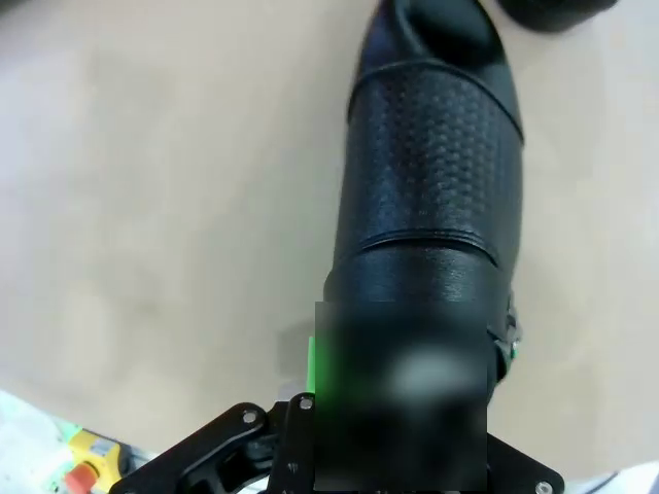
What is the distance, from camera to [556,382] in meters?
0.19

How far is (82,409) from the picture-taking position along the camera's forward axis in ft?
0.80

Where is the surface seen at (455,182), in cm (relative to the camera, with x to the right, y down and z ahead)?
(4.3, -2.5, 12.3)

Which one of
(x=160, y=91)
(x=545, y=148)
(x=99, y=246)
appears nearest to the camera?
(x=545, y=148)

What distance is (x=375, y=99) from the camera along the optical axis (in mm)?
142

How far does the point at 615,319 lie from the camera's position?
0.18 metres

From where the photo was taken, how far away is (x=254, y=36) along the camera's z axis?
18.6 cm

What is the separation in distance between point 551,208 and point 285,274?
152 millimetres

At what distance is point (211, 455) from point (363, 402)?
0.04 metres

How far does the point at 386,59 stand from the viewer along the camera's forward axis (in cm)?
14.4

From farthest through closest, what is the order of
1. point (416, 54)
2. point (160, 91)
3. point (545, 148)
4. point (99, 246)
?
1. point (99, 246)
2. point (160, 91)
3. point (545, 148)
4. point (416, 54)

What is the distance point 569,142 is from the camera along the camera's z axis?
173mm

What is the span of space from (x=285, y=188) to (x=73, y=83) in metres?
0.18

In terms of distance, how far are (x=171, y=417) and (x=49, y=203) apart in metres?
0.18

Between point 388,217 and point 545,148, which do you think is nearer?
point 388,217

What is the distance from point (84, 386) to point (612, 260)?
1.247 feet

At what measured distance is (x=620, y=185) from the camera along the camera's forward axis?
0.562 ft

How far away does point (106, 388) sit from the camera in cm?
23.5

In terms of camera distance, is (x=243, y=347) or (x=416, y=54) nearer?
(x=416, y=54)

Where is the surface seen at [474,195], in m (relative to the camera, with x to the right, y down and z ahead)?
(0.050, -0.021, 0.122)

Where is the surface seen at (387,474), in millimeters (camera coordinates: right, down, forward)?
(13, 50, 74)

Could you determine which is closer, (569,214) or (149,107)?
(569,214)

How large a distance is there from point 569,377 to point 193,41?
1.017ft
